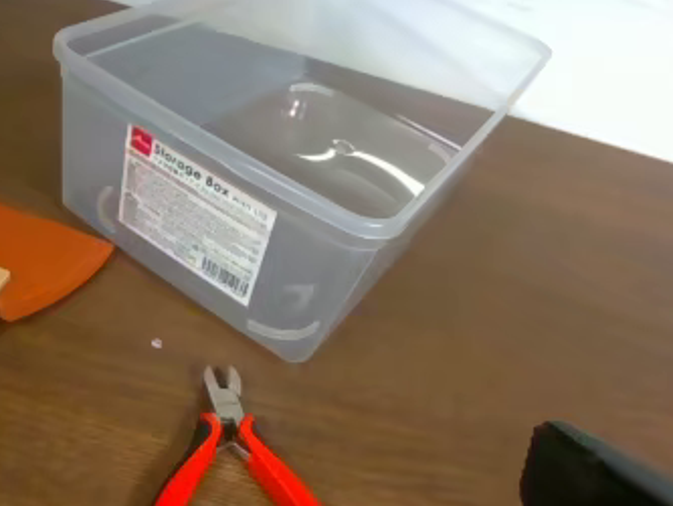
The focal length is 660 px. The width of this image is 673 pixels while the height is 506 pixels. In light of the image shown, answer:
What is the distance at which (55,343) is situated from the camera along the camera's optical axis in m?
0.28

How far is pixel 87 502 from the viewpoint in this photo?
0.775 ft

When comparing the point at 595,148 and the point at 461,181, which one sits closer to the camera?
the point at 461,181

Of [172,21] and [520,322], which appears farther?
[520,322]

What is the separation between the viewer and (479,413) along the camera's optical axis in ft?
1.13

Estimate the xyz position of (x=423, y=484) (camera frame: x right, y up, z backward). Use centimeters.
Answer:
(3.6, -10.0, -30.0)

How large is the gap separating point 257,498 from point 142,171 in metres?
0.15

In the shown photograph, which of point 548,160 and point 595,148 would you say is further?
point 595,148

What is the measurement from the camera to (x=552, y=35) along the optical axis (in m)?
0.60

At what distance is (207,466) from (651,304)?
1.117 feet

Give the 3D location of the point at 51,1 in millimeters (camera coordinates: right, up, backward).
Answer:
(-249, 222, -536)

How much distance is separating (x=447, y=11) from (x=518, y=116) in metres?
0.13

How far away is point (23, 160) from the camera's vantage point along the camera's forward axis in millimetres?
366

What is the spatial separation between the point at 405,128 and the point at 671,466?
1.002 ft

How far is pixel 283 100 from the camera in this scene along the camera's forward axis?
52.8cm

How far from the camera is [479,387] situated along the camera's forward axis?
357 millimetres

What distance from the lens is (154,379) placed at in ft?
0.94
